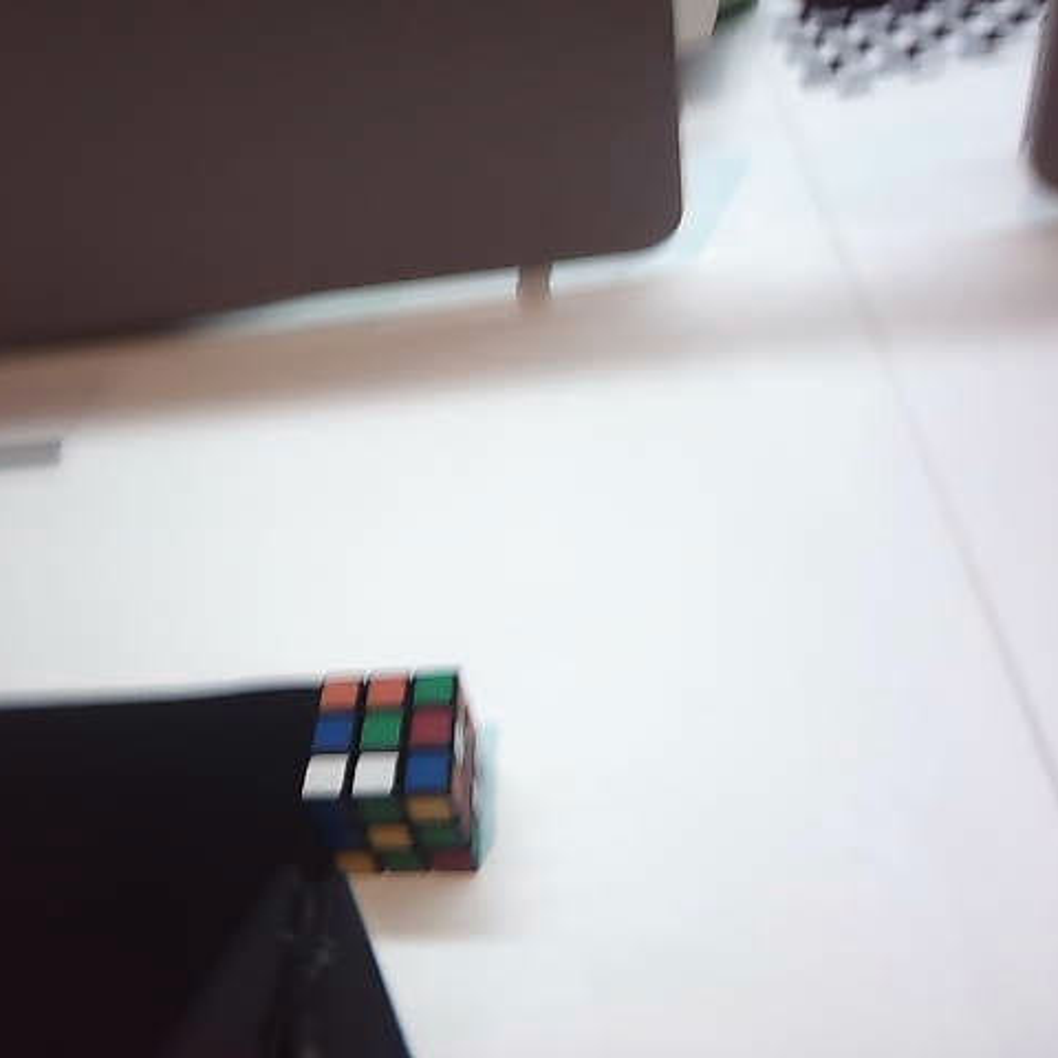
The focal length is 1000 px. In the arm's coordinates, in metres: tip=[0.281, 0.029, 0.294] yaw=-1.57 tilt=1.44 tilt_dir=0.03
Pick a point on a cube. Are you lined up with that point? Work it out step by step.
Cube: pixel (395, 768)
Where the gripper would land if it went straight down: below the picture
Offset right in the picture ≈ -0.043 m
Offset up in the picture ≈ 0.176 m
Picture right, in the arm's axes = (cos(yaw), sin(yaw)) = (cos(-1.57), sin(-1.57)) = (0.001, -1.000)
Picture up, in the arm's axes = (-sin(yaw), cos(yaw)) = (1.000, 0.001)
Move = offset right · picture right + offset up · picture up = -0.043 · (0.001, -1.000) + 0.176 · (1.000, 0.001) = (0.176, 0.043) m
Target = tip + move = (0.281, 0.029) + (0.176, 0.043) = (0.457, 0.072) m
Distance to move = √(0.176² + 0.043²) = 0.181 m
Lined up (within 0.02 m)? 0.181 ≥ 0.02, so no
